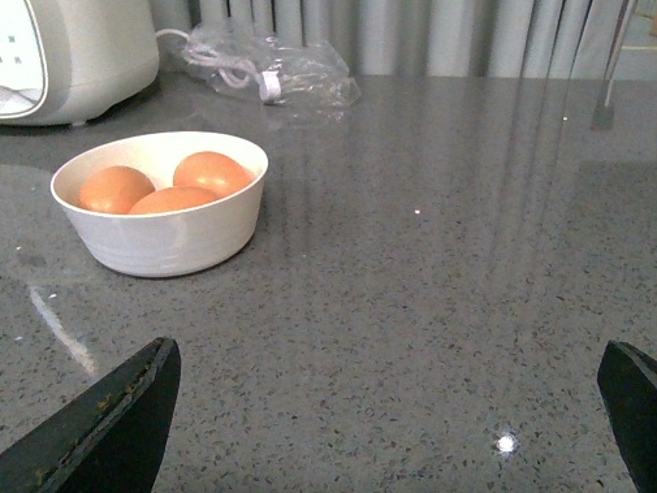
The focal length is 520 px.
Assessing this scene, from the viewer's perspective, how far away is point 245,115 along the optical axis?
538 millimetres

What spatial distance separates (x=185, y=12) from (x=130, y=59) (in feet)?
0.690

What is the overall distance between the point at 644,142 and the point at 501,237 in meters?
0.252

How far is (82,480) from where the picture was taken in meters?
0.070

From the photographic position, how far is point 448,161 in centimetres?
43.3

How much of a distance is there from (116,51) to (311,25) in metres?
0.274

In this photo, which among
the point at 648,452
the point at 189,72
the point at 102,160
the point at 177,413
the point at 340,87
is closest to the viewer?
the point at 648,452

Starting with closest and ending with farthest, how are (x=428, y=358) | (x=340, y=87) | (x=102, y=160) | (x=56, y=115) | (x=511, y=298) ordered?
(x=428, y=358)
(x=511, y=298)
(x=102, y=160)
(x=56, y=115)
(x=340, y=87)

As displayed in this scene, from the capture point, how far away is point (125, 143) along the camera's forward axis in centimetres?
33.4

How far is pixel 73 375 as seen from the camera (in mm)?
227

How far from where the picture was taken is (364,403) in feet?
0.697

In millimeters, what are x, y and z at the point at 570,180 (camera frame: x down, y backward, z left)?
(-52, -401, -190)

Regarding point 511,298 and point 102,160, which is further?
point 102,160

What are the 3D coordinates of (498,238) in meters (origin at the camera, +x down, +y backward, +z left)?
(-0.005, -0.325, -0.108)

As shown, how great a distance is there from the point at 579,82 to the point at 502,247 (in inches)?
17.76

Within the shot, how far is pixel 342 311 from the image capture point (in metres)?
0.263

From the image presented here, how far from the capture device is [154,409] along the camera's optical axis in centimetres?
8.9

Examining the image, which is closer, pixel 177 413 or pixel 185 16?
pixel 177 413

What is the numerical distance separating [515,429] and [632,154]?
1.144 feet

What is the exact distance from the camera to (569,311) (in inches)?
10.32

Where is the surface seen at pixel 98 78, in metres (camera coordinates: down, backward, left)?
(-0.155, -0.476, 0.212)

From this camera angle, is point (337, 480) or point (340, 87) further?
point (340, 87)

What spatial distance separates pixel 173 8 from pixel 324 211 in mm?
464
